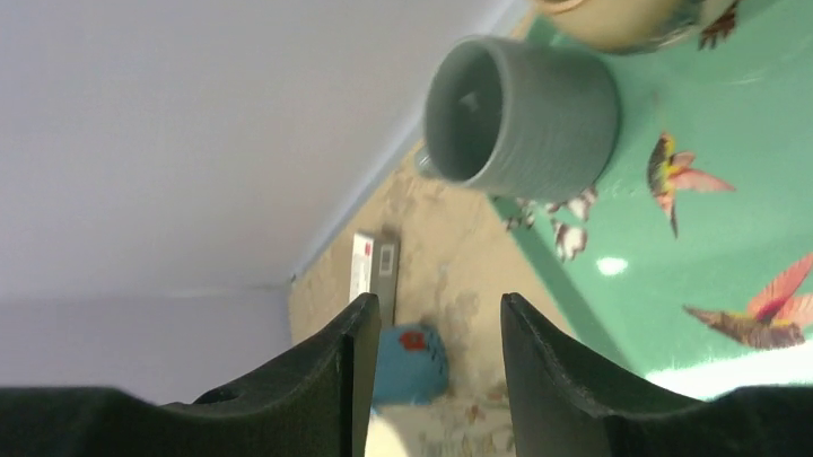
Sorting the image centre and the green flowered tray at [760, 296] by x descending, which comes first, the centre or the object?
The object.
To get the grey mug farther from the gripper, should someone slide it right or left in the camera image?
Right.
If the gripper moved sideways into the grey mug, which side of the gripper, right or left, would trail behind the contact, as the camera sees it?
Left.
